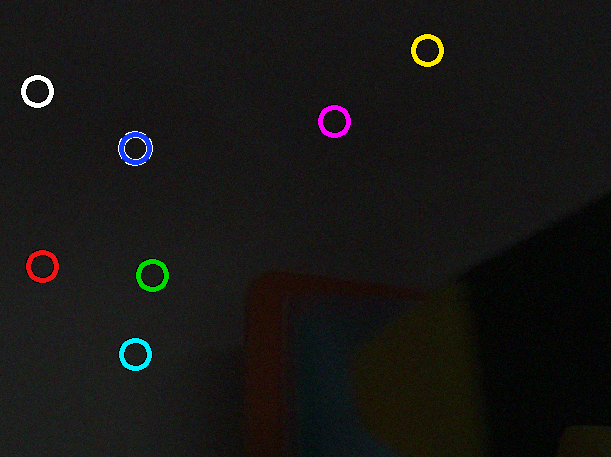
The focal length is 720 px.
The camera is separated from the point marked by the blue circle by 19 cm.
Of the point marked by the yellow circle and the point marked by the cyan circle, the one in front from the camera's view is the point marked by the cyan circle.
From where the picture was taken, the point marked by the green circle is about 18 cm away.
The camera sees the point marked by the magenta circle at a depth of 21 cm.
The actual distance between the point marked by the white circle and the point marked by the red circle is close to 5 cm.
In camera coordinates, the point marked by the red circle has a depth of 17 cm.
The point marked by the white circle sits 18 cm from the camera.
